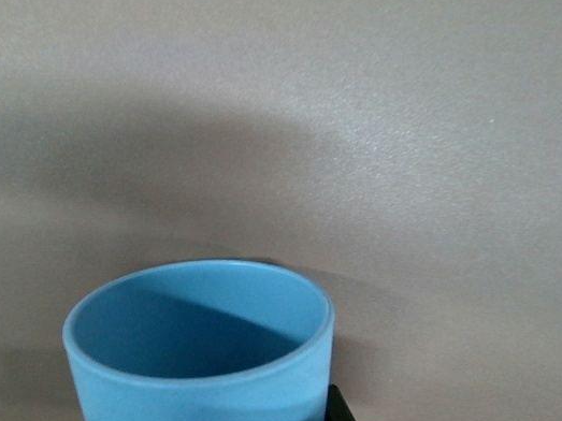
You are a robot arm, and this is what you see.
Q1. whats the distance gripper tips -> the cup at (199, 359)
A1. Approx. 18 mm.

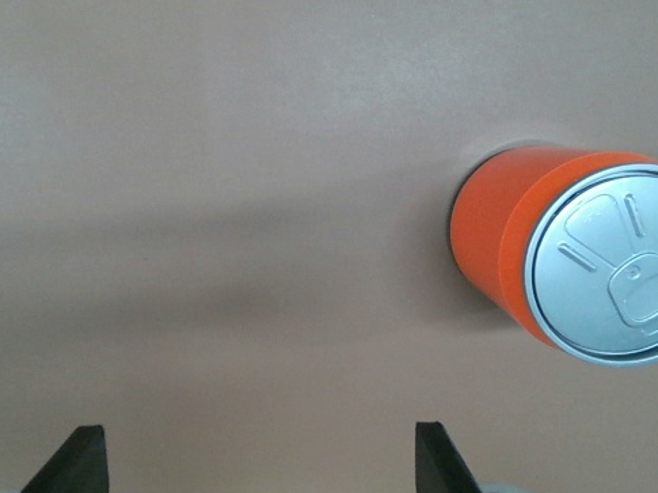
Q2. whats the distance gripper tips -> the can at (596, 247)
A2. Approx. 346 mm.

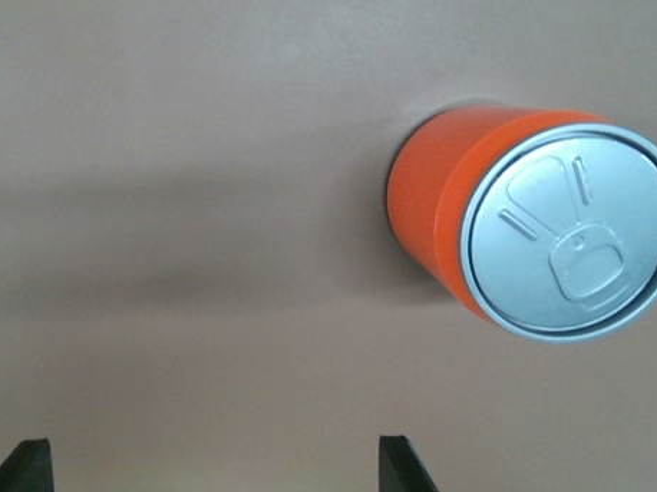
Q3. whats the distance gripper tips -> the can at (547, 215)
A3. Approx. 327 mm.

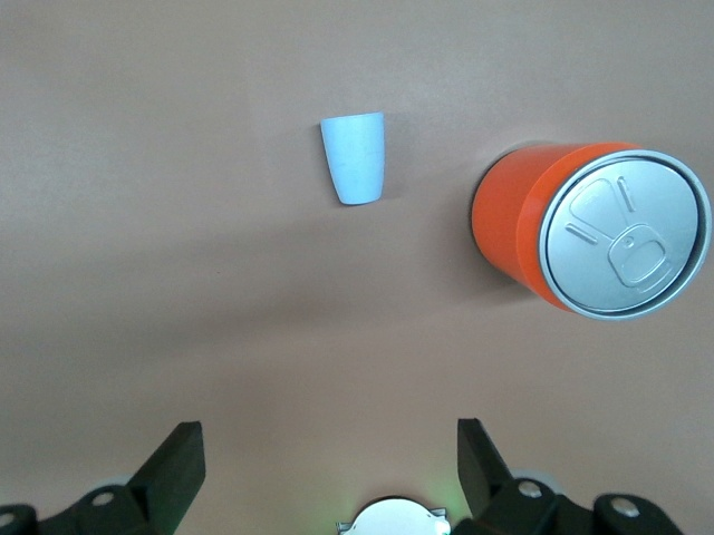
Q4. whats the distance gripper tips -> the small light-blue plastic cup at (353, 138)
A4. Approx. 397 mm.

